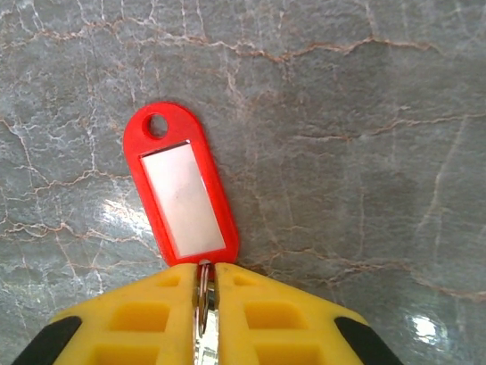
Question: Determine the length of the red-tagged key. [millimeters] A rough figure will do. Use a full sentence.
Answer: The overall length of the red-tagged key works out to 43 mm.

